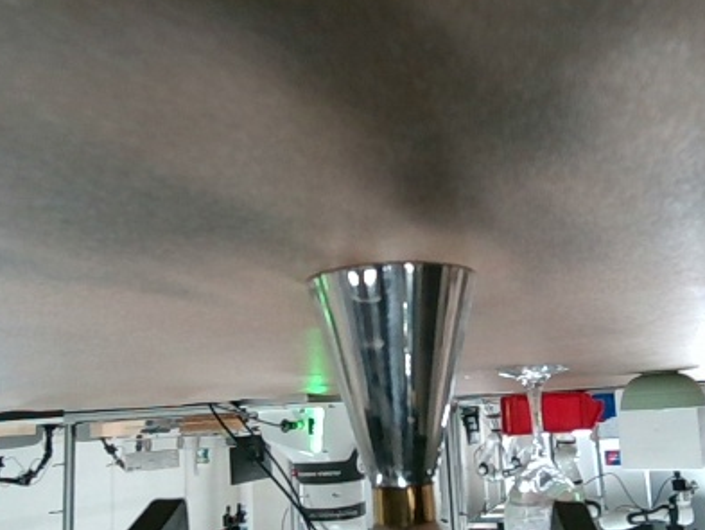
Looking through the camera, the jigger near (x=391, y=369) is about 158 millimeters away.
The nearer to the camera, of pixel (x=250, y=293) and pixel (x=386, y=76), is pixel (x=386, y=76).
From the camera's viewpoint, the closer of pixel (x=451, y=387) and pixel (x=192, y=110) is pixel (x=192, y=110).
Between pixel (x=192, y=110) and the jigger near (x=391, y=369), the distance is 98 millimeters.
